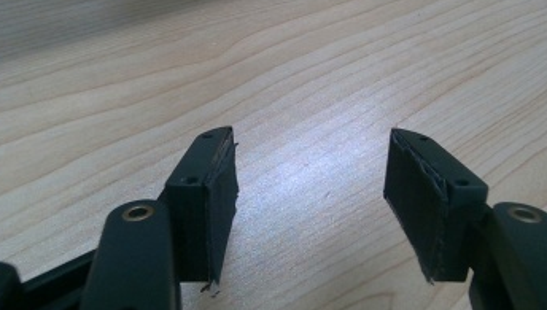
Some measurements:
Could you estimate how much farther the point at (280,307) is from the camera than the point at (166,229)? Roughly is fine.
The distance from the camera to the point at (280,307) exceeds that to the point at (166,229) by 43 mm.
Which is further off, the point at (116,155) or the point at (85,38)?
Ranking the point at (116,155) and the point at (85,38) by depth, the farther comes out as the point at (85,38).
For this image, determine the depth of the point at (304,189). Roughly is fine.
By my estimate, the point at (304,189) is 133 mm from the camera.
